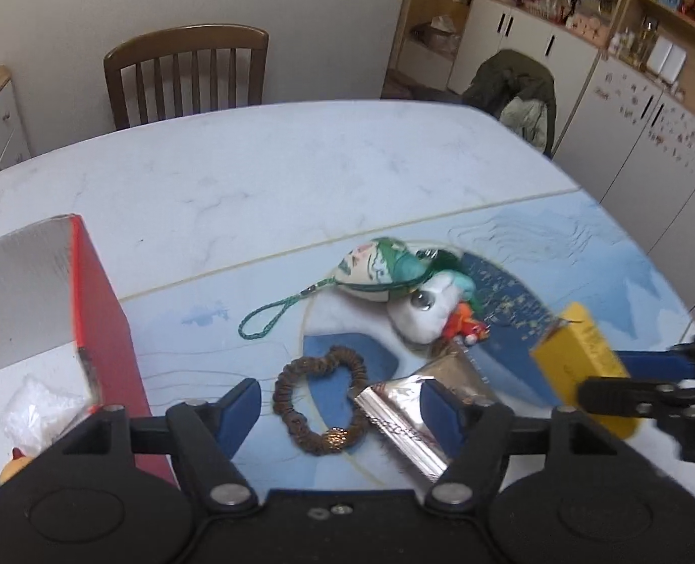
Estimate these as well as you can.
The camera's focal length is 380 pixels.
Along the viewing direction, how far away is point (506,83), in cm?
132.6 cm.
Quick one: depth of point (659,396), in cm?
10.6 cm.
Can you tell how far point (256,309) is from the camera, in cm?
27.3 cm.
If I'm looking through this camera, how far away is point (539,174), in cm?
52.0 cm.
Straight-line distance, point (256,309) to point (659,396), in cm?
25.6 cm.
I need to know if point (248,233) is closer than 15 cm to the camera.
No.
